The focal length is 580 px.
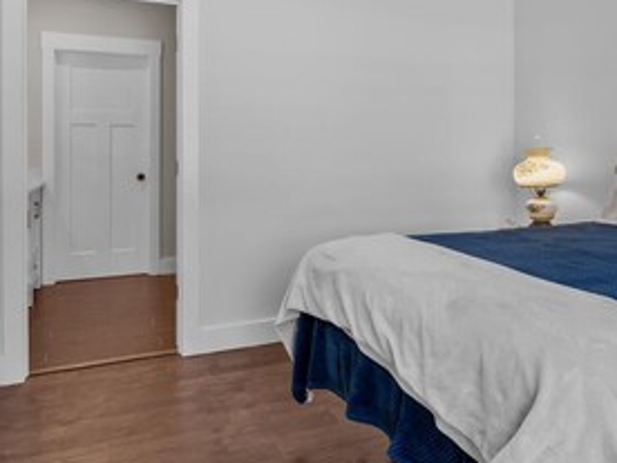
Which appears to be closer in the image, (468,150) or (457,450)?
(457,450)

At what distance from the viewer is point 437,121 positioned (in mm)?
4078

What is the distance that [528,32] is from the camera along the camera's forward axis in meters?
4.07

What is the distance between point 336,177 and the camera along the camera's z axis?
12.6 feet

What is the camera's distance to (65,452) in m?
2.53

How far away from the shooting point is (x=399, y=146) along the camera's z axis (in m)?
3.99

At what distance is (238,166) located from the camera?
356 cm

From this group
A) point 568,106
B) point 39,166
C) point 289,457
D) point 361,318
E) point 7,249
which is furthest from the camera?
point 39,166

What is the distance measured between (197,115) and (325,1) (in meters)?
1.13

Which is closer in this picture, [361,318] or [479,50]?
[361,318]

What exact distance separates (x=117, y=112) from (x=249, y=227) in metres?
2.54

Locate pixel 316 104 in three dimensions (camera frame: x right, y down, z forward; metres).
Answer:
(0.07, -0.85, 3.70)

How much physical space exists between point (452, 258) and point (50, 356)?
253 cm

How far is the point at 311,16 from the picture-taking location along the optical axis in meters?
3.60

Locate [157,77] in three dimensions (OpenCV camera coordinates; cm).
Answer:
(-137, -146, 539)

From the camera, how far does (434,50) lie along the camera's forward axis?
13.1 feet

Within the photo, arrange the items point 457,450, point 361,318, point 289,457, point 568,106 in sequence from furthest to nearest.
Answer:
1. point 568,106
2. point 289,457
3. point 361,318
4. point 457,450

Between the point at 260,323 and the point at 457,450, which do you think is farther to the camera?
the point at 260,323

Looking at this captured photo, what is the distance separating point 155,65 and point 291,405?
3.70m

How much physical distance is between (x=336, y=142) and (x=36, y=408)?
216cm

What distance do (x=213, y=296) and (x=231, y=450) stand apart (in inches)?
49.2

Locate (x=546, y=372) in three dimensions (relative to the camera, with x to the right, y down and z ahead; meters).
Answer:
(0.50, 0.29, 1.21)

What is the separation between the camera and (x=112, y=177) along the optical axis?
556 cm
